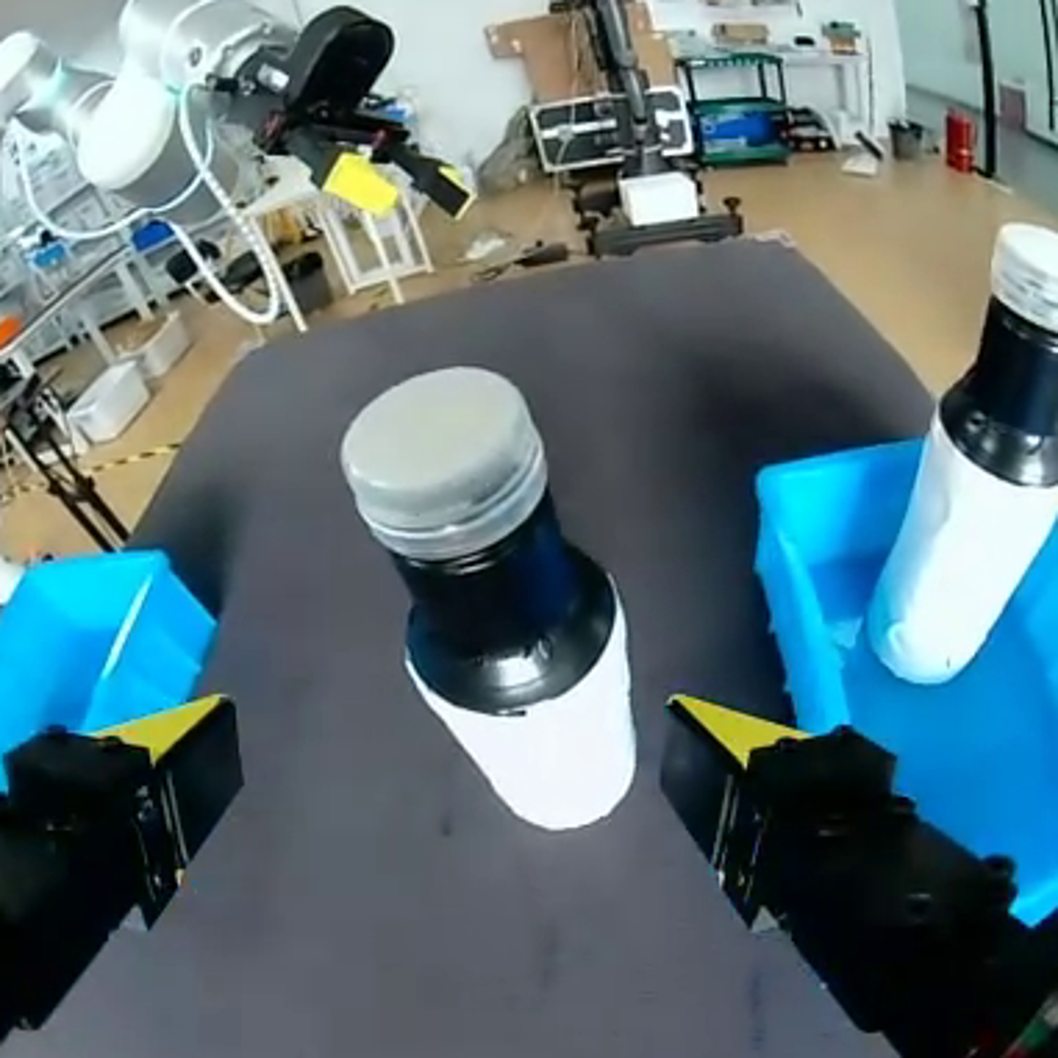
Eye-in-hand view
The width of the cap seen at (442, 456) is 0.037 metres.
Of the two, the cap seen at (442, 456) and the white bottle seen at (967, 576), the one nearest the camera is the cap.
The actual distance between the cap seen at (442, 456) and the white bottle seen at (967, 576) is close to 0.200 metres.
